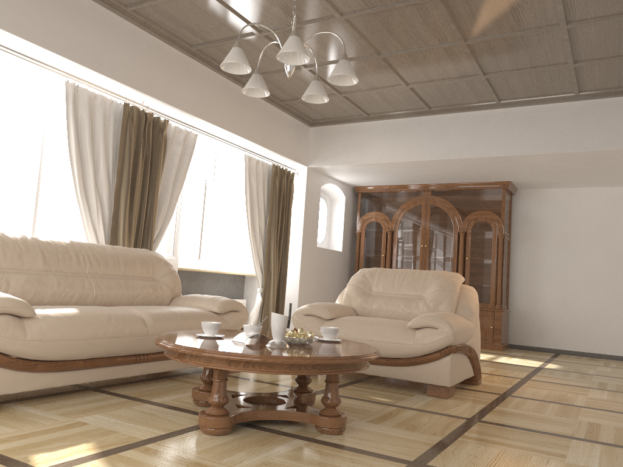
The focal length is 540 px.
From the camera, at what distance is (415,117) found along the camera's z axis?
667 cm

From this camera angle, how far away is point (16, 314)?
2610 millimetres

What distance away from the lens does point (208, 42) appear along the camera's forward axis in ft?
16.6

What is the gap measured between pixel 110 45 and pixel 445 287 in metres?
3.40

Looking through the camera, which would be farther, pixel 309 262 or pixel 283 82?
pixel 309 262

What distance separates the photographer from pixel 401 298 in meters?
4.42

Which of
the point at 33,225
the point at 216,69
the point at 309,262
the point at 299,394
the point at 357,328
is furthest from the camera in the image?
the point at 309,262

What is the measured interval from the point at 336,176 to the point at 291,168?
92 centimetres

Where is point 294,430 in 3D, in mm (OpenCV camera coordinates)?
(-83, 945, 2581)

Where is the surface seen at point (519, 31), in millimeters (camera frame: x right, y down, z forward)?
(1717, -1666, 4458)

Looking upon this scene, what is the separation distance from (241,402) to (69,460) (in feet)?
3.02

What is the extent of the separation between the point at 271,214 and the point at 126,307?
3.48 metres

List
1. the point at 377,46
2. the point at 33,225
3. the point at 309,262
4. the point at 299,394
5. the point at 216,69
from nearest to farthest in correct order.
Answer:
the point at 299,394
the point at 33,225
the point at 377,46
the point at 216,69
the point at 309,262

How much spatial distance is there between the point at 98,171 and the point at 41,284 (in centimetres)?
164

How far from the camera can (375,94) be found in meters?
6.13

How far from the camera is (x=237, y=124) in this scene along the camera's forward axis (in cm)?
600

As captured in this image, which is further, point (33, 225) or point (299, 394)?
point (33, 225)

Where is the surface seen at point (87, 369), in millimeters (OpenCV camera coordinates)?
(-1234, 749, 2971)

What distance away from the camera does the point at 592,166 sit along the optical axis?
247 inches

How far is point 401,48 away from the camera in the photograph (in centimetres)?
493

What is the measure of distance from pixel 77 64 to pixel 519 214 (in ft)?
20.1

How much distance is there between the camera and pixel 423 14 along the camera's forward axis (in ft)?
14.1

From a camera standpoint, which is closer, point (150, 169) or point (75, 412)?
point (75, 412)
